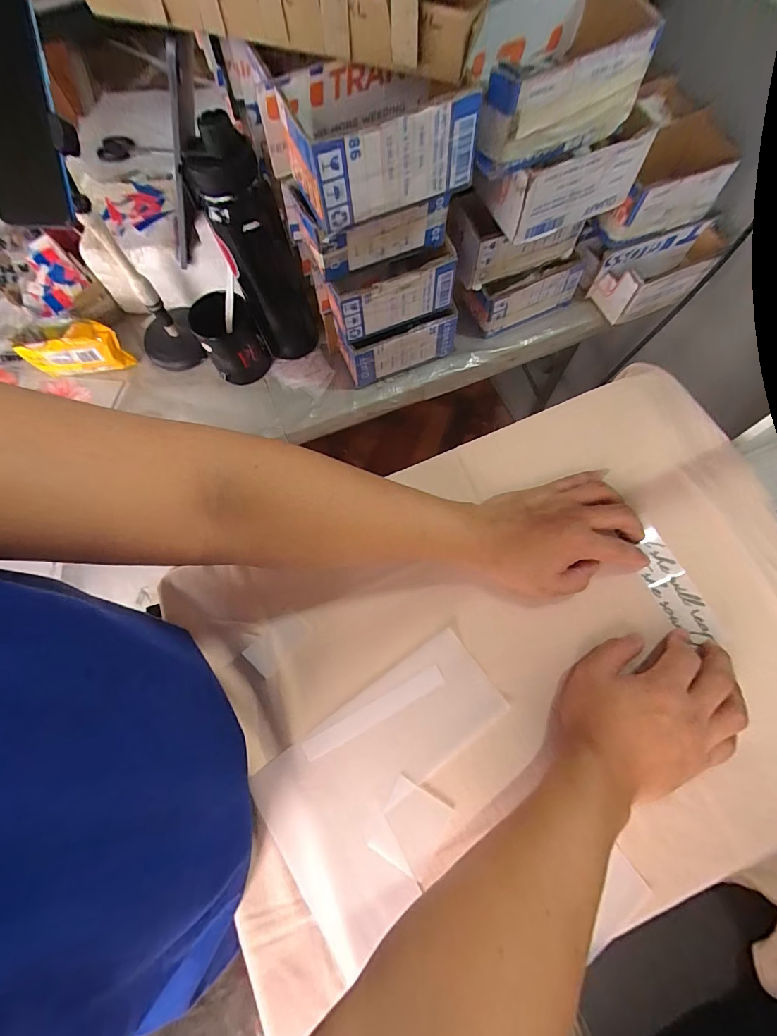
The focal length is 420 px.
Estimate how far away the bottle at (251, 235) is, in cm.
52.2
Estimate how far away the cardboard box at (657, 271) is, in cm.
60.7
